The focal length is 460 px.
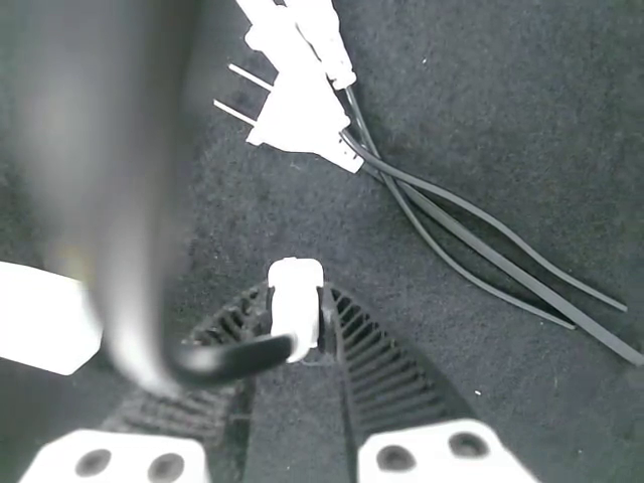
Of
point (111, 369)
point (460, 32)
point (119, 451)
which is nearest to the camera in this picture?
point (119, 451)

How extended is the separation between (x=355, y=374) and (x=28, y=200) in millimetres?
141

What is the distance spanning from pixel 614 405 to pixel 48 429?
0.238 metres

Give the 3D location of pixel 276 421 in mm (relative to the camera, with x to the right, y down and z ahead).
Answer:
(-17, 77, 190)

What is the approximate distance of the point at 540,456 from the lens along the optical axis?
7.67 inches

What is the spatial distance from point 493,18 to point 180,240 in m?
0.132

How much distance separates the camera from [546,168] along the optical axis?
162 millimetres

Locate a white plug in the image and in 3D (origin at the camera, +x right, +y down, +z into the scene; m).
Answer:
(295,283), at (-0.006, 0.013, 0.126)

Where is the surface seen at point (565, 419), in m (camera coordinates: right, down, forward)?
(0.103, 0.076, 0.190)

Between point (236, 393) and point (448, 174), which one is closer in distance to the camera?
point (236, 393)

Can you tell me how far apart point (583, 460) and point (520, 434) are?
0.032 meters

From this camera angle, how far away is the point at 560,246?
6.67 inches

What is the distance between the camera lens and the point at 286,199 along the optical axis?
165 millimetres

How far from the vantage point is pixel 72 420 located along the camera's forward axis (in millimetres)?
195

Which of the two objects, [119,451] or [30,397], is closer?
[119,451]

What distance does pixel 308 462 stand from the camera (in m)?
0.196

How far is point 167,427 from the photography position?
3.16 inches

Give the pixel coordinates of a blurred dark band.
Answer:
[110, 170]

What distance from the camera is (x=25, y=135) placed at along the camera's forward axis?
6.31 inches

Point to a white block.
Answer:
(35, 318)
